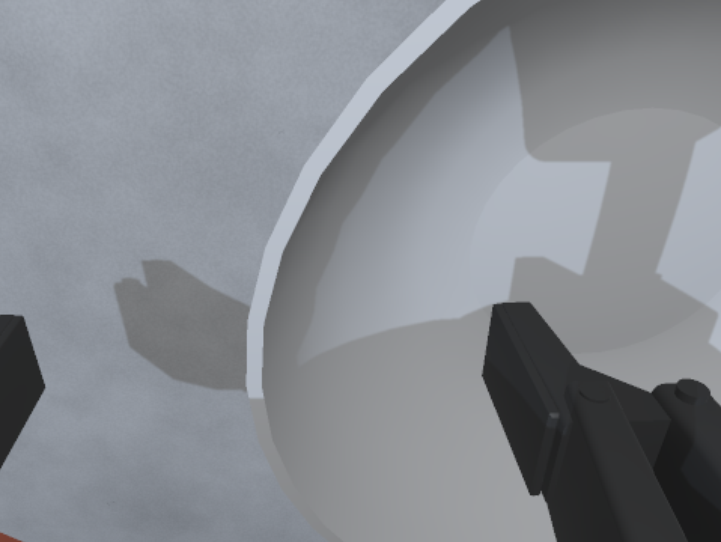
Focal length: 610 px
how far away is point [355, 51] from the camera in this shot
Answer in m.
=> 0.140 m, roughly.
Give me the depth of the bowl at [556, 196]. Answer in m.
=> It's 0.158 m away.
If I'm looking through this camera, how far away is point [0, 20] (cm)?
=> About 13.2 cm.
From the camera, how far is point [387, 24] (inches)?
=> It's roughly 5.4 in from the lens.
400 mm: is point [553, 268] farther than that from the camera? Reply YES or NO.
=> NO
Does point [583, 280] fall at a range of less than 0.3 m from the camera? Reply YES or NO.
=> YES
